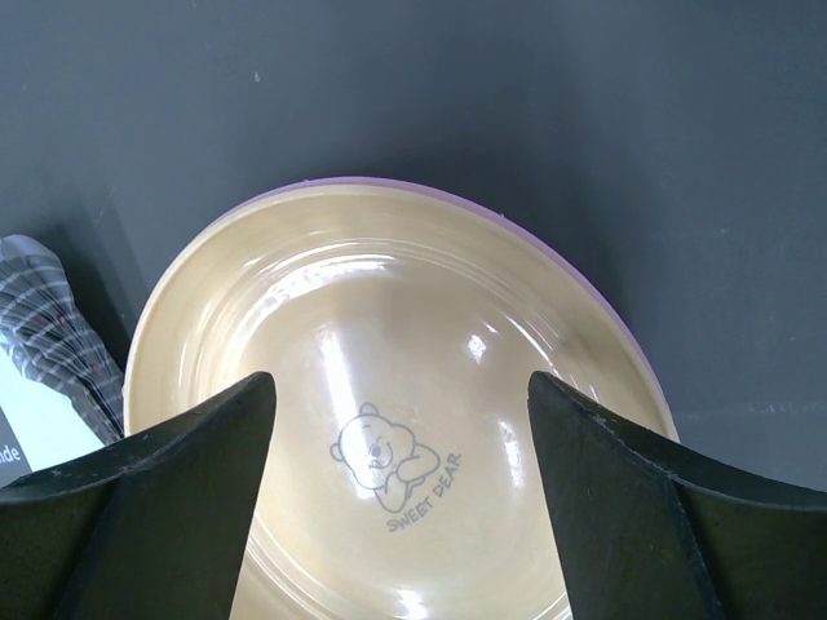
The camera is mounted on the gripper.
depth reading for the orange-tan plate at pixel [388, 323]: 17.1 cm
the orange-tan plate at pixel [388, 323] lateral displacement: left 0.5 cm
